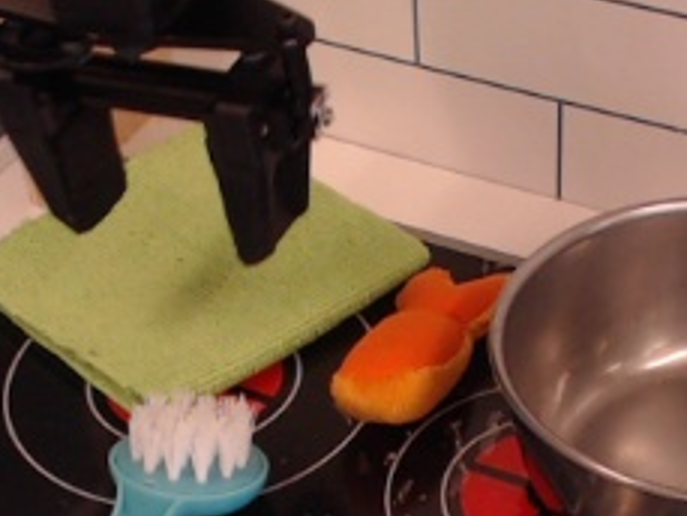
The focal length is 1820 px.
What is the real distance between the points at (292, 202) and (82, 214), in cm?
6.1
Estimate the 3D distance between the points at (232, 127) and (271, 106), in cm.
1.1
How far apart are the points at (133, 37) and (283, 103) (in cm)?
3.9
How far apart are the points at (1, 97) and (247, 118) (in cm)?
7.4
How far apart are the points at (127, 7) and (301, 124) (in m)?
0.048
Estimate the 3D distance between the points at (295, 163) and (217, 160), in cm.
2.9
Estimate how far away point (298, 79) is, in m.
0.438
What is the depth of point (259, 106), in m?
0.438
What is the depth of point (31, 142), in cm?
47.3
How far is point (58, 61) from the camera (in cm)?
46.6
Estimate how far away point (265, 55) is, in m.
0.445
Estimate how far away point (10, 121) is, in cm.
47.0
